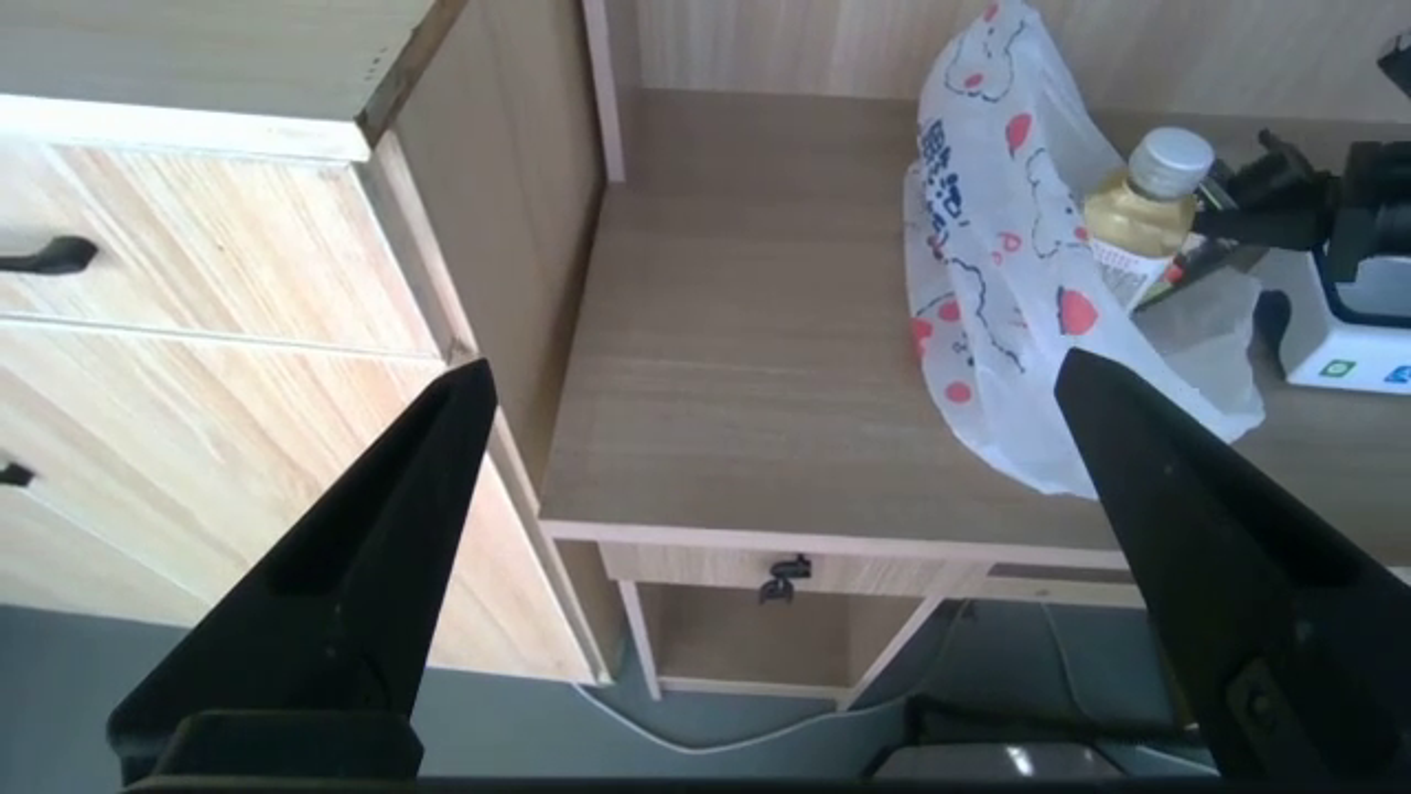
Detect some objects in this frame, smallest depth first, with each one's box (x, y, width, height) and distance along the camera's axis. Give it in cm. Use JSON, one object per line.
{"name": "wooden drawer cabinet", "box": [0, 0, 622, 682], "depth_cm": 33.0}
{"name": "white plastic bag", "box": [904, 0, 359, 498], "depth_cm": 47.1}
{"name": "white box", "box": [1250, 249, 161, 146], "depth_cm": 51.7}
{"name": "wooden drawer cabinet", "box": [602, 543, 344, 53], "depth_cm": 57.2}

